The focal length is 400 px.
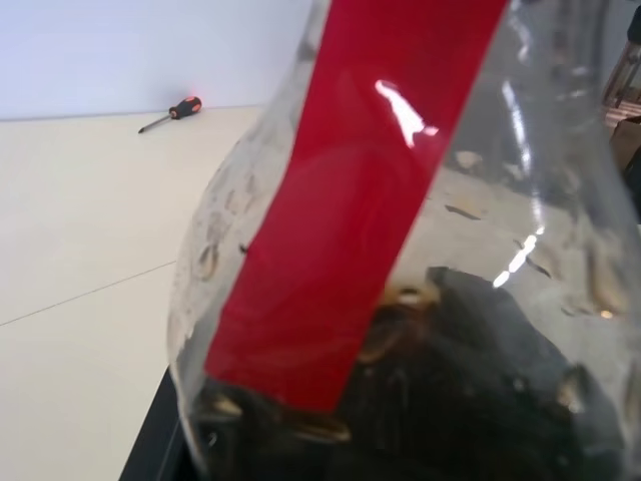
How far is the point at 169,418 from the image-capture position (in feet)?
0.236

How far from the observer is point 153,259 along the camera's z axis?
0.334m

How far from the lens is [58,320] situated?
0.853 ft

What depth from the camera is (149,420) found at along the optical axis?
0.249ft

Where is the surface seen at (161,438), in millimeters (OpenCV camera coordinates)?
(-29, 36, 72)

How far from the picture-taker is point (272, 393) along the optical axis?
0.243ft

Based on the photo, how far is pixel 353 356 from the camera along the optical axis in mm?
85

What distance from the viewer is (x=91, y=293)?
287mm

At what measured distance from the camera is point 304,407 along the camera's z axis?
2.87 inches

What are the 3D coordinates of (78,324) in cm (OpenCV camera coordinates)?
(-16.1, 5.5, 25.9)

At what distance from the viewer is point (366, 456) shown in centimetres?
7.0

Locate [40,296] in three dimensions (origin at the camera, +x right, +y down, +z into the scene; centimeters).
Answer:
(-19.9, 3.9, 27.6)
